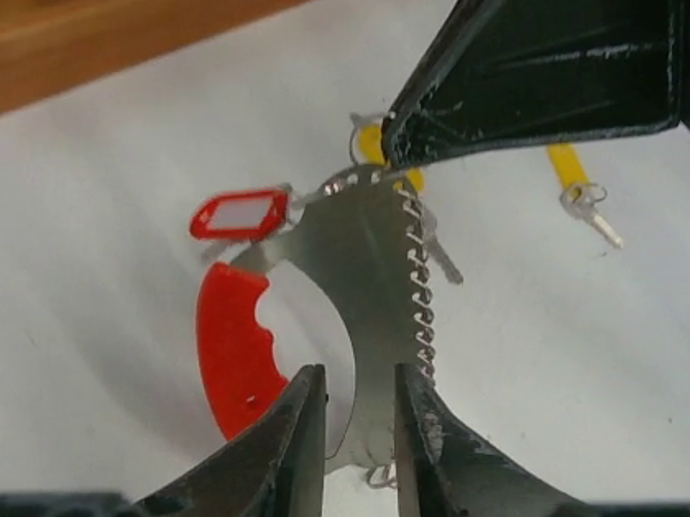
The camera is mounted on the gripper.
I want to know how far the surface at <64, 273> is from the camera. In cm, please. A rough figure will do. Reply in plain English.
The distance between the lens and the surface at <64, 273> is 27 centimetres.

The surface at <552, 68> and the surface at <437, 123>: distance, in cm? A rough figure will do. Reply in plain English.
The vector from the surface at <552, 68> to the surface at <437, 123> has a length of 3 centimetres.

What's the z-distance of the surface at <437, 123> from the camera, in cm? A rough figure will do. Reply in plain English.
The camera's distance to the surface at <437, 123> comes out to 18 centimetres.

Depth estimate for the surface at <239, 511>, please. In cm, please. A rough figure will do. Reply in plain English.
Seen from the camera, the surface at <239, 511> lies at a depth of 7 centimetres.

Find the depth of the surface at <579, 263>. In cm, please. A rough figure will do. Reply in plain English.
From the viewpoint of this photo, the surface at <579, 263> is 39 centimetres away.

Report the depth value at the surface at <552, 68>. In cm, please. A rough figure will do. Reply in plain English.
The surface at <552, 68> has a depth from the camera of 17 centimetres.

